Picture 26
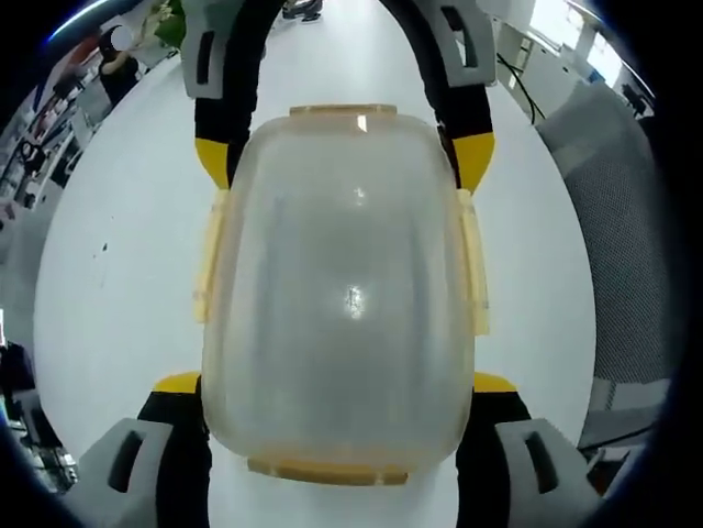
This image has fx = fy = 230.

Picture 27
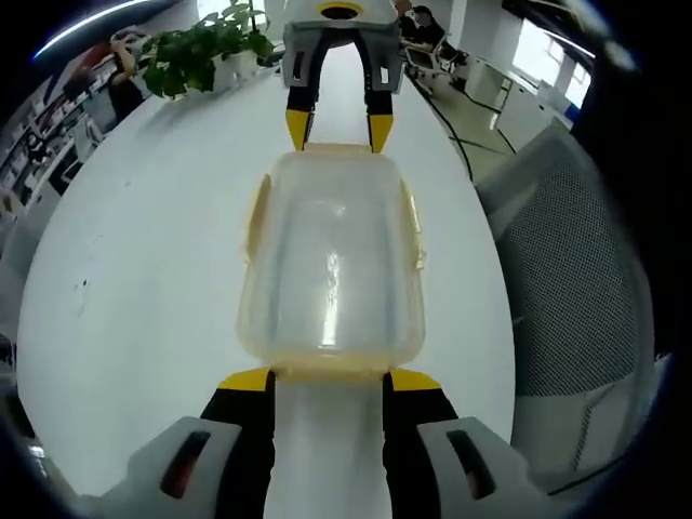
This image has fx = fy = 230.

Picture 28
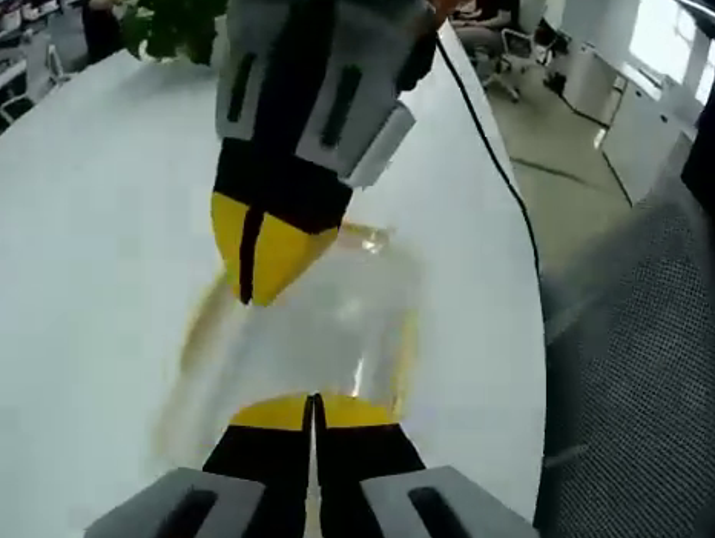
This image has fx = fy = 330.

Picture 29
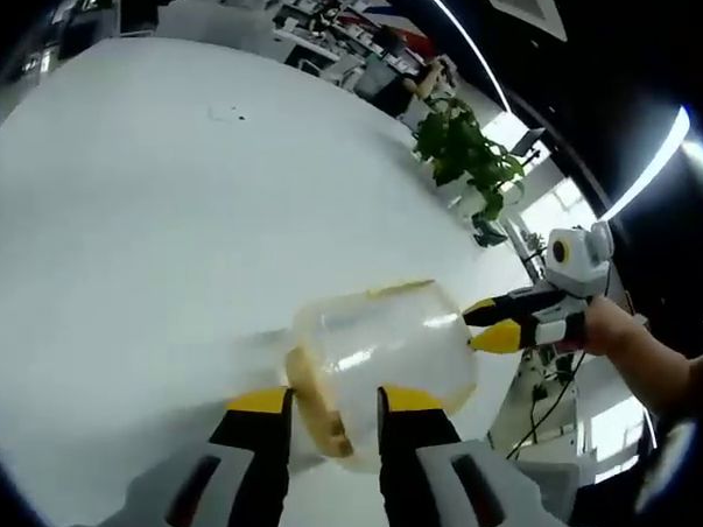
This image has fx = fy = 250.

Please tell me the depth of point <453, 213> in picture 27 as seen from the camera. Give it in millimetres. The camera is 256 mm from point <453, 213> in picture 27.
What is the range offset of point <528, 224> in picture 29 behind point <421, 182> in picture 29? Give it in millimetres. By about 3778 mm.
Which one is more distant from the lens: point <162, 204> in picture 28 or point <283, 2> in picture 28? It's point <162, 204> in picture 28.
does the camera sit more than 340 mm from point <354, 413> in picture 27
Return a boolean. false
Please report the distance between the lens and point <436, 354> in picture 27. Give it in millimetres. About 180 mm.
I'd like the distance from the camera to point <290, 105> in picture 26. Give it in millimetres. I'd say 217 mm.
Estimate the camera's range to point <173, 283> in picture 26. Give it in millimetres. Approximately 163 mm.
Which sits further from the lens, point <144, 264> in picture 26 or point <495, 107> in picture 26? Point <495, 107> in picture 26, I'd say.
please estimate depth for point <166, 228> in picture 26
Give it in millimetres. Roughly 180 mm.
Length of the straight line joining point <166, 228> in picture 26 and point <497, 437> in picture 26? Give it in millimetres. It comes to 279 mm.
